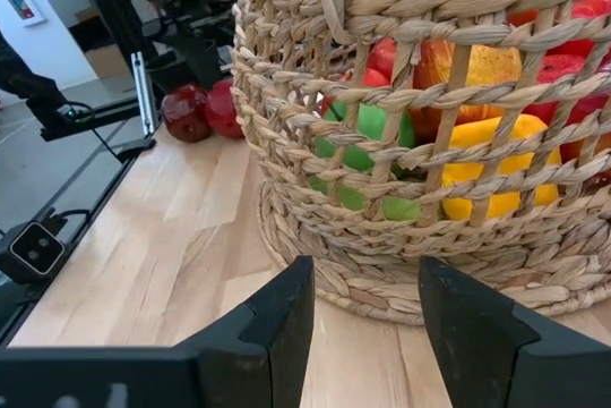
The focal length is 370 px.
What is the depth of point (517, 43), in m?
0.119
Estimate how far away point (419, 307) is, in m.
0.240
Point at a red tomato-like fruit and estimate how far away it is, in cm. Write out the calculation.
Location: (220, 107)
Edges: (216, 83), (227, 136)
Apparent span = √((227 − 216)² + (136 − 83)²) = 54 px
Physical span ≈ 7.4 cm
Depth = focal length × physical span ÷ apparent span = 370 × 7.4 ÷ 54 = 50.7 cm
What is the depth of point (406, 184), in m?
0.167
